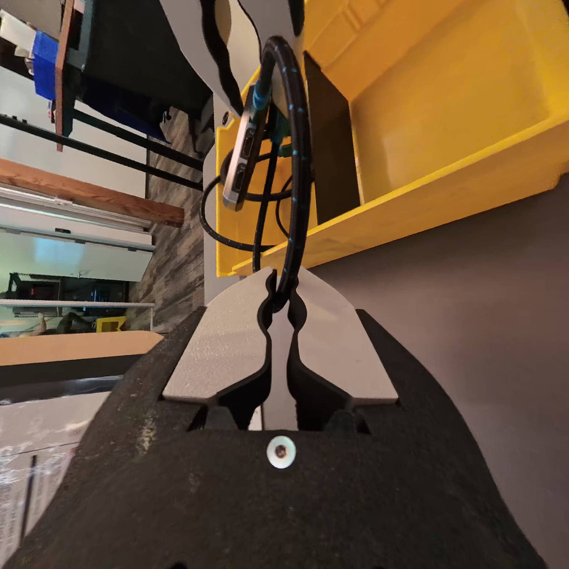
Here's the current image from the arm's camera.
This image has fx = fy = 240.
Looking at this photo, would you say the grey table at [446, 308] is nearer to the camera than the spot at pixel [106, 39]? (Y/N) Y
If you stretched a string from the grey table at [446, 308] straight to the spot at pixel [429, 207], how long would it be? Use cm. roughly 8.8 cm
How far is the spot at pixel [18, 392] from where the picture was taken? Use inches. roughly 9.4 in
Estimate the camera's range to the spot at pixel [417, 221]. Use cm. roughly 18.0 cm
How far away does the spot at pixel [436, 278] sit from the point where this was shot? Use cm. roughly 20.3 cm
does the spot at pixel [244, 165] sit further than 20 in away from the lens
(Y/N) N
